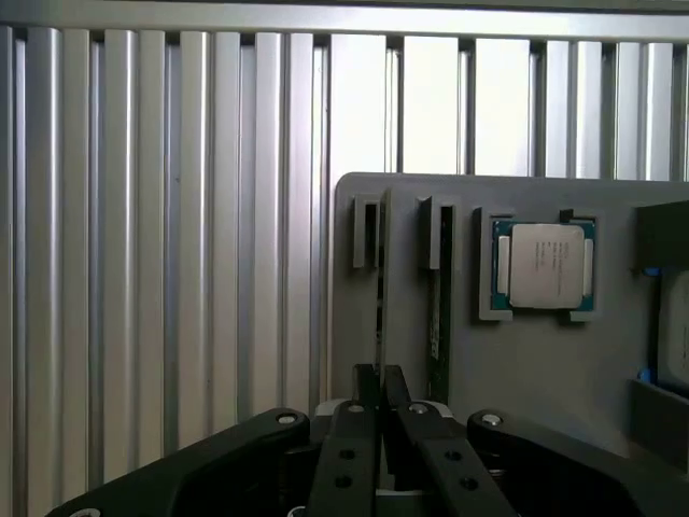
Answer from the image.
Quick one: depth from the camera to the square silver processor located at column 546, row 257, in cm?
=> It's about 21.0 cm away.
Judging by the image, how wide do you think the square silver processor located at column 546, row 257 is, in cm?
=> It measures about 3.7 cm.
